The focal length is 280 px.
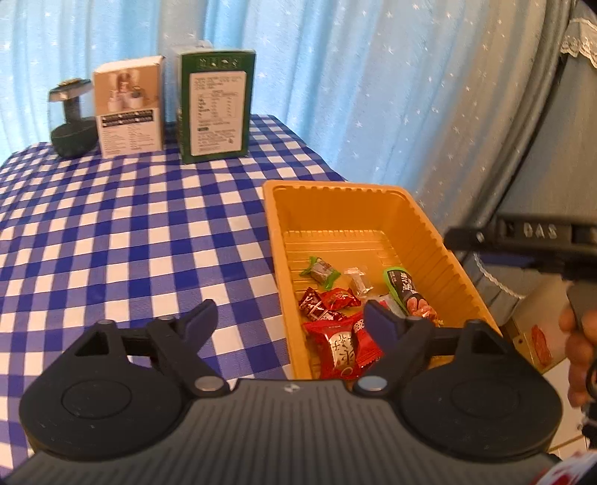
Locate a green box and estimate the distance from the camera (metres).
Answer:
(217, 105), 0.417 metres

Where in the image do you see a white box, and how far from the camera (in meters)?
(128, 108), 0.417 meters

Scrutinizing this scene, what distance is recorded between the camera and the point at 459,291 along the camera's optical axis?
0.869 ft

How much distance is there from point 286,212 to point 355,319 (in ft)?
0.538

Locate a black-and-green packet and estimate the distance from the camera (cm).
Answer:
(406, 294), 27.6 cm

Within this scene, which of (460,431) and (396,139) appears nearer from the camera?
(460,431)

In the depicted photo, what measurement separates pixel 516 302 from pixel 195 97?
1.369m

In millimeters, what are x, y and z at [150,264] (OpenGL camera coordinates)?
(-165, -33, -298)

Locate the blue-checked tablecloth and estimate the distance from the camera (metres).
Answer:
[130,223], 0.338 metres

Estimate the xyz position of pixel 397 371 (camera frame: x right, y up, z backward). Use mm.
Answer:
(28, -36, -64)

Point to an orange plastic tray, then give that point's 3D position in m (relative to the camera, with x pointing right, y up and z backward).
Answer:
(335,190), at (0.058, 0.060, -0.360)

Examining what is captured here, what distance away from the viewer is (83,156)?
0.453 metres

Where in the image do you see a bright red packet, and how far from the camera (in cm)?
(344, 346), 22.7 cm

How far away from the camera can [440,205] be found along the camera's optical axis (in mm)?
1079

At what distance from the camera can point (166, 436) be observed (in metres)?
0.040

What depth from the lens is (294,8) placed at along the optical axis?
528mm

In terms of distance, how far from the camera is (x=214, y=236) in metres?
0.349

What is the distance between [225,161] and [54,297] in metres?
0.364

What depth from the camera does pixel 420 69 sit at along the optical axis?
687mm

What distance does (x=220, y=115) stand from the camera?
43.3 cm

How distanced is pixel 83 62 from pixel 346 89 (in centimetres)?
79.6

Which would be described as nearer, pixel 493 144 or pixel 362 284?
pixel 362 284

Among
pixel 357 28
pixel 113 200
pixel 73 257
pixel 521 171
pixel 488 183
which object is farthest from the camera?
pixel 488 183
